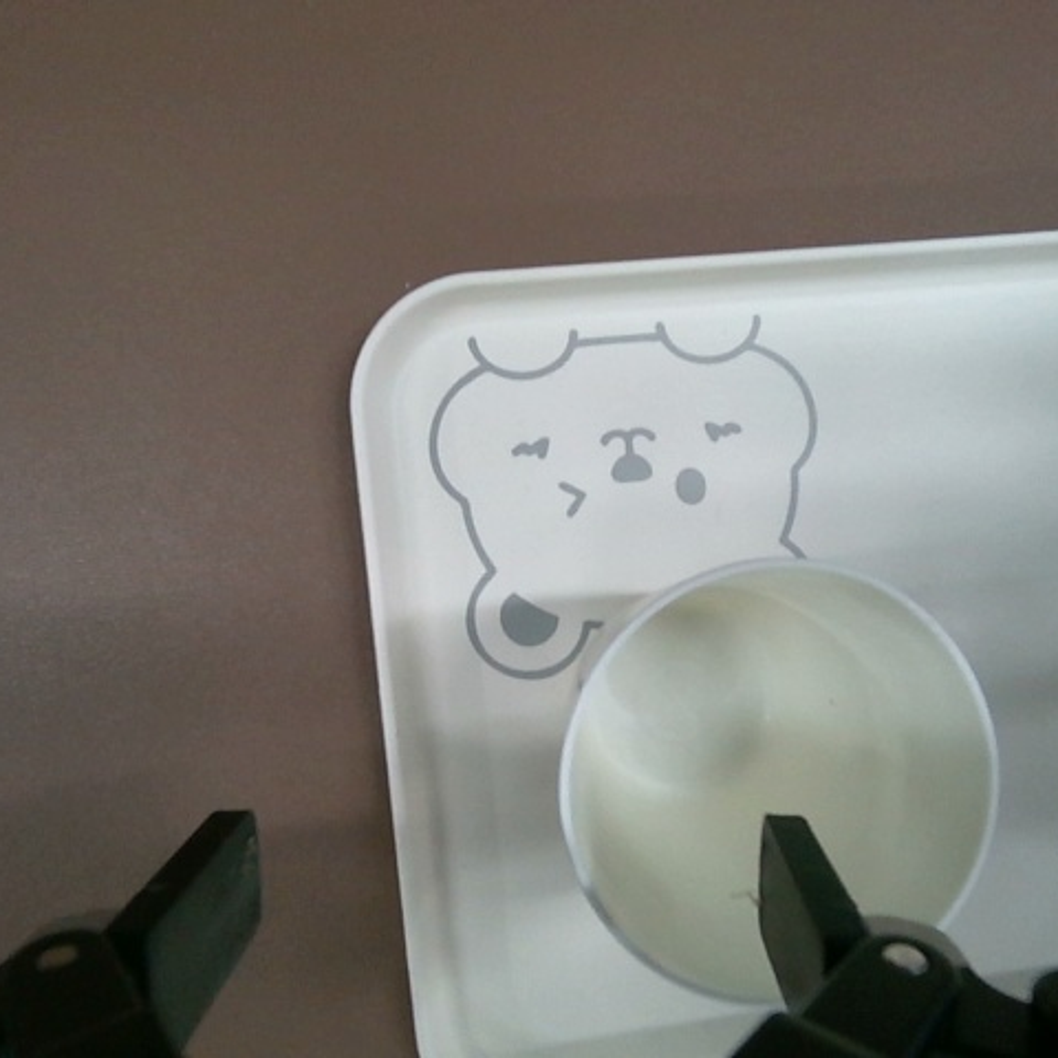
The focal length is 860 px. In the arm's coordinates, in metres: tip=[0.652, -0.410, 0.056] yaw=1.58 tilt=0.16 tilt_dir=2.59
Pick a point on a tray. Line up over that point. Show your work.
Tray: pixel (953, 441)
Spot straight below the gripper: (504, 789)
Gap right in the image ~ 0.124 m
Gap up in the image ~ 0.091 m
Image right, in the arm's axes = (cos(yaw), sin(yaw)) = (cos(1.58), sin(1.58)) = (-0.009, 1.000)
Image up, in the arm's axes = (-sin(yaw), cos(yaw)) = (-1.000, -0.009)
Move = gap right * image right + gap up * image up = 0.124 * (-0.009, 1.000) + 0.091 * (-1.000, -0.009) = (-0.092, 0.123) m
New position = tip + move = (0.652, -0.410) + (-0.092, 0.123) = (0.560, -0.287) m
Length of the move = sqrt((-0.092)**2 + 0.123**2) = 0.154 m
Lined up before moving (within 0.02 m)? 0.154 >= 0.02, so no
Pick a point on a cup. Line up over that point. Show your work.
Cup: pixel (732, 750)
Spot straight below the gripper: (504, 789)
Gap right in the image ~ 0.061 m
Gap up in the image ~ 0.008 m
Image right, in the arm's axes = (cos(yaw), sin(yaw)) = (cos(1.58), sin(1.58)) = (-0.009, 1.000)
Image up, in the arm's axes = (-sin(yaw), cos(yaw)) = (-1.000, -0.009)
Move = gap right * image right + gap up * image up = 0.061 * (-0.009, 1.000) + 0.008 * (-1.000, -0.009) = (-0.009, 0.061) m
New position = tip + move = (0.652, -0.410) + (-0.009, 0.061) = (0.643, -0.349) m
Length of the move = sqrt((-0.009)**2 + 0.061**2) = 0.062 m
Lined up before moving (within 0.02 m)? 0.062 >= 0.02, so no
